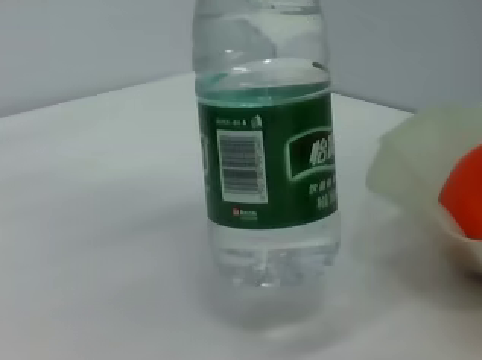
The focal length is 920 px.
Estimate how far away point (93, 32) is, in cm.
91.7
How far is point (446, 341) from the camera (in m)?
0.403
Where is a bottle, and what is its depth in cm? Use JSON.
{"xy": [259, 29], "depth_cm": 39.4}
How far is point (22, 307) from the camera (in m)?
0.484
